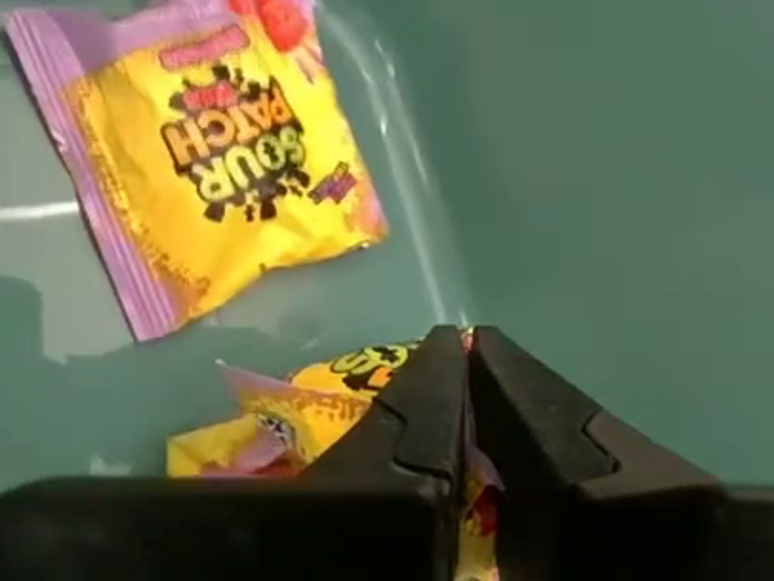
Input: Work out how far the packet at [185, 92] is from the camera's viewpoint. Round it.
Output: ~15 cm
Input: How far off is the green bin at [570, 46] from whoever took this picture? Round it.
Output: ~16 cm
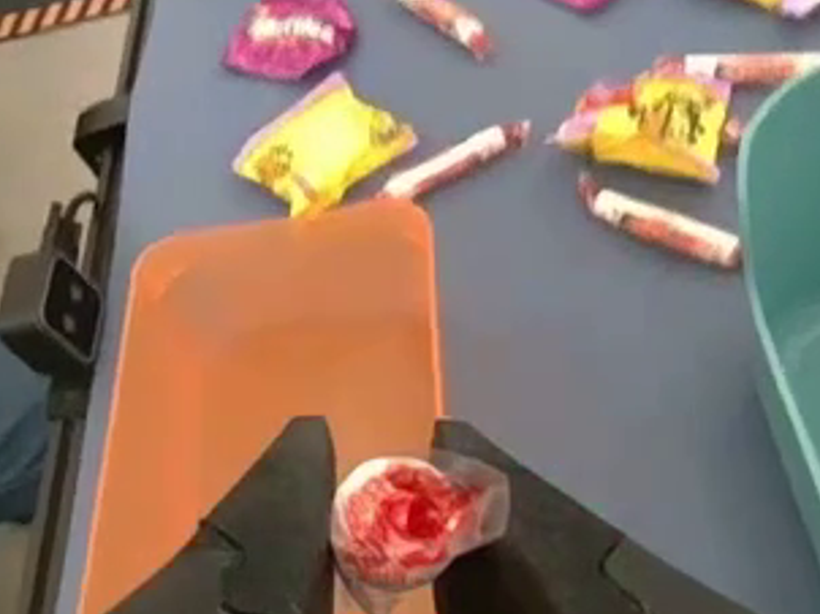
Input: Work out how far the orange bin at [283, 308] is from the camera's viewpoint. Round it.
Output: ~40 cm
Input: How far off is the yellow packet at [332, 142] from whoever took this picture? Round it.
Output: ~44 cm
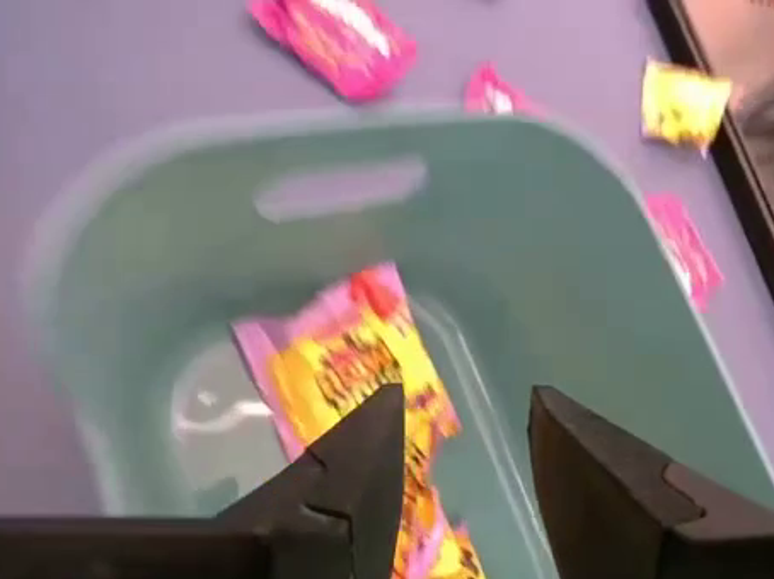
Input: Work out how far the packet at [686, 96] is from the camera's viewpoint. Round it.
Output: ~42 cm
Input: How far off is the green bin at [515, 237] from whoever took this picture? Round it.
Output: ~23 cm
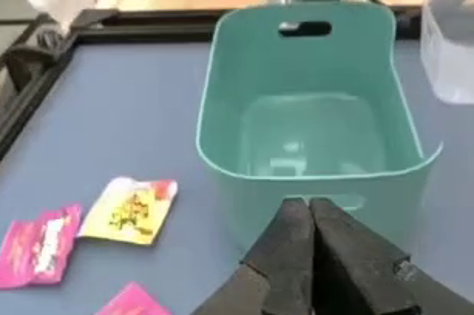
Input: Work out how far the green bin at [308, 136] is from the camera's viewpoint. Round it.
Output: ~57 cm
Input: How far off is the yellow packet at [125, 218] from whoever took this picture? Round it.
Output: ~48 cm
